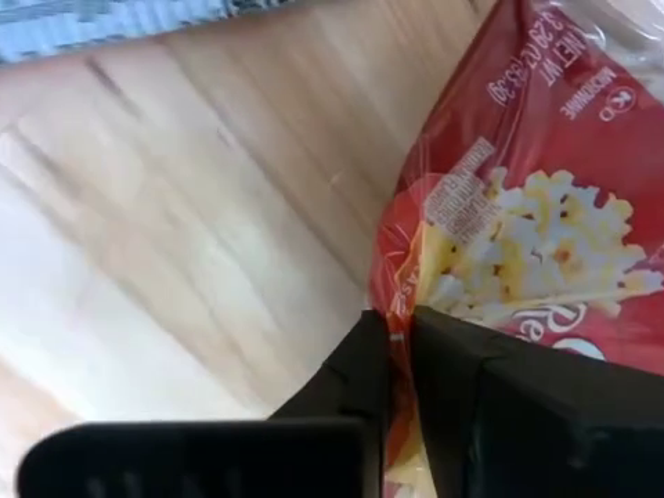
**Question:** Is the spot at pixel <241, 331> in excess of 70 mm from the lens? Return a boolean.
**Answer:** true

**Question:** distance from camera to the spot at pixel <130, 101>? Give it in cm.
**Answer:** around 14.2 cm

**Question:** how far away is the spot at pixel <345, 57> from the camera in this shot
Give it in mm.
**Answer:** around 135 mm

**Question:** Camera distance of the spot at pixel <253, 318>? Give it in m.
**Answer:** around 0.164 m

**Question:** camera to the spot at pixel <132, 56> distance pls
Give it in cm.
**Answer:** around 13.7 cm

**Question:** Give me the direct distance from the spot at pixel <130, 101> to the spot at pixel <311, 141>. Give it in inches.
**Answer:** around 2.3 in

